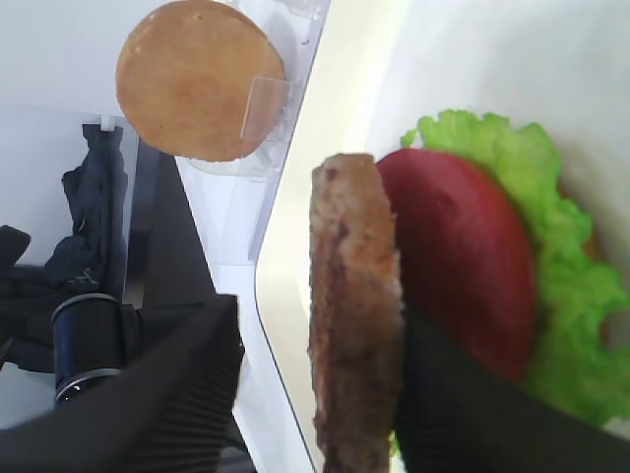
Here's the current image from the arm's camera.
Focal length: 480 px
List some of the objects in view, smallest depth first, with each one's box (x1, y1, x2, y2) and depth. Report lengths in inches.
1. green lettuce leaf: [402, 110, 630, 426], 4.2 in
2. red tomato slice: [377, 149, 536, 380], 4.9 in
3. brown round bun: [116, 0, 286, 162], 10.8 in
4. clear plastic holder: [190, 0, 330, 266], 11.6 in

